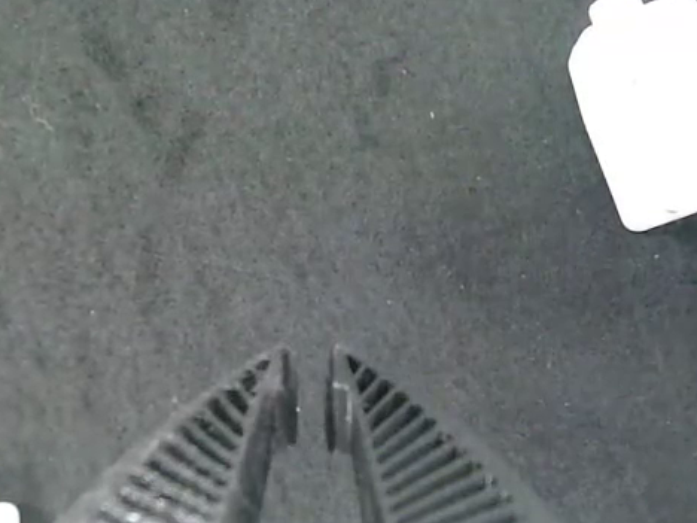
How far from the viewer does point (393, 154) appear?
17.6 cm

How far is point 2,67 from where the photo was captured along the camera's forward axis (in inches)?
7.71

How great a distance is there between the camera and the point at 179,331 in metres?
0.180

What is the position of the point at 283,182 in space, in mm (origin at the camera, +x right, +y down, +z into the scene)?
(-17, -21, 180)

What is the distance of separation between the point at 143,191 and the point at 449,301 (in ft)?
0.287

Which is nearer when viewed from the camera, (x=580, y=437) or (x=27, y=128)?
(x=580, y=437)

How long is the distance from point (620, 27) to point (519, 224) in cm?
5.1

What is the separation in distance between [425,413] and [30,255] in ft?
0.438

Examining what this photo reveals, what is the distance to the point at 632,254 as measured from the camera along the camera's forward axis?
16.5cm

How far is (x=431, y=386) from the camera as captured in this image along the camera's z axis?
0.552ft

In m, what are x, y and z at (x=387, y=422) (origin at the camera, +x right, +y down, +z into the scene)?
(0.006, 0.025, 0.105)

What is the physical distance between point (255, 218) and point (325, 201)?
19 mm

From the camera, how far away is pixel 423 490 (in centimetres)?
9.2

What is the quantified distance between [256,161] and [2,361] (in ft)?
0.295

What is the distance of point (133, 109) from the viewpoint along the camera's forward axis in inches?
7.40

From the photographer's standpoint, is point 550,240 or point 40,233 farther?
point 40,233

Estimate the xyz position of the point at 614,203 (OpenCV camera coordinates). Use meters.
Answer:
(0.065, -0.014, 0.167)

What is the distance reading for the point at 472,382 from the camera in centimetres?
16.7

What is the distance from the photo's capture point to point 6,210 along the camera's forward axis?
0.192m

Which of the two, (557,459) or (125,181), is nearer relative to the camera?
(557,459)

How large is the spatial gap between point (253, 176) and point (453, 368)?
72 millimetres
